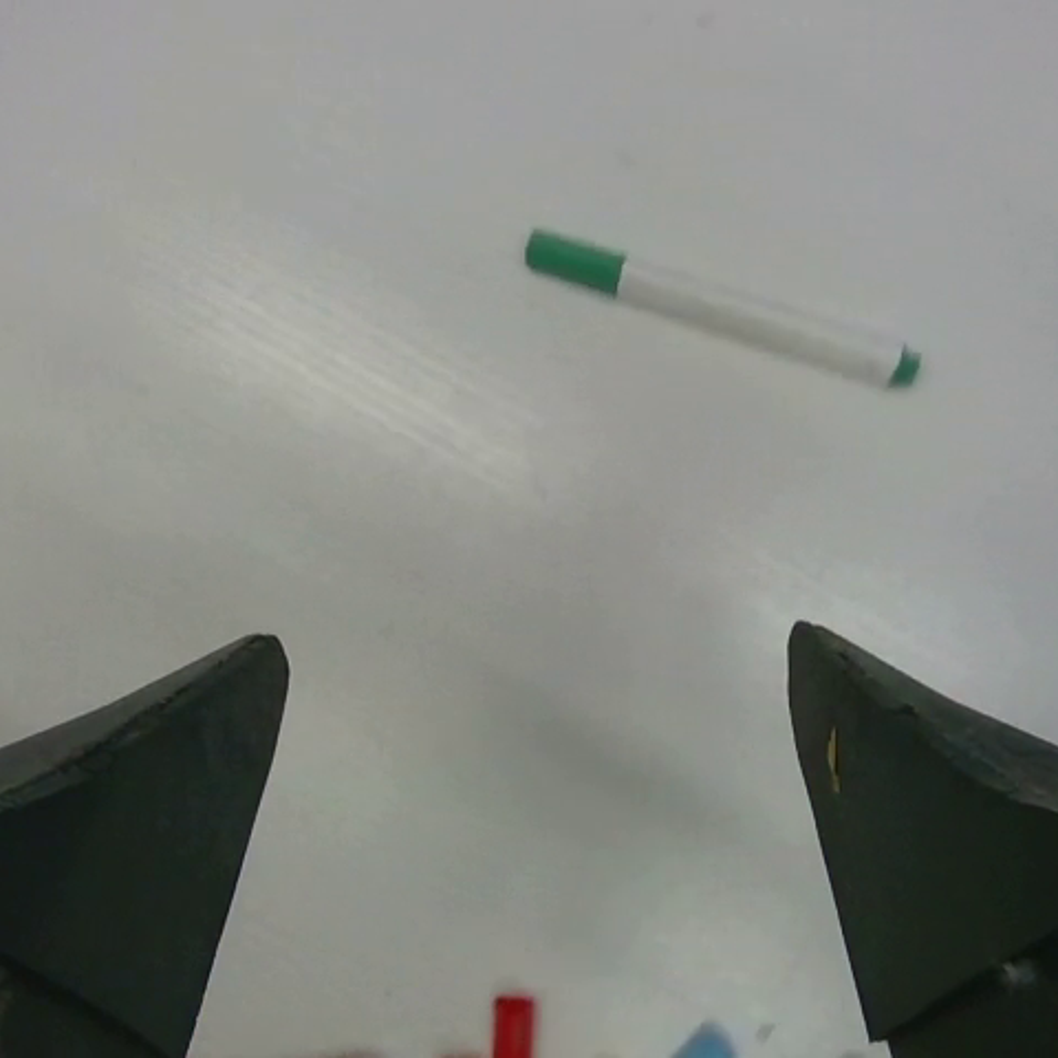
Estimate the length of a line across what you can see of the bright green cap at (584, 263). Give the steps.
Real size: about 3.0 cm
Opposite edges: (528, 247), (621, 275)
Size in the image = sqrt((621 - 528)^2 + (275 - 247)^2) = 97 px
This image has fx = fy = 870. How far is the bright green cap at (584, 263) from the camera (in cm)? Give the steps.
Depth = focal length * real size / size in the image = 870 * 3.0 / 97 = 26.9 cm
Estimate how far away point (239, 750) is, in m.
0.13
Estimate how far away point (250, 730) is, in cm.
13.2
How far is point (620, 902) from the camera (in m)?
0.26
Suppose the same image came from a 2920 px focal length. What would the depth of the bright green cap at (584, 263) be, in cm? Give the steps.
Depth = focal length * real size / size in the image = 2920 * 3.0 / 97 = 90.3 cm
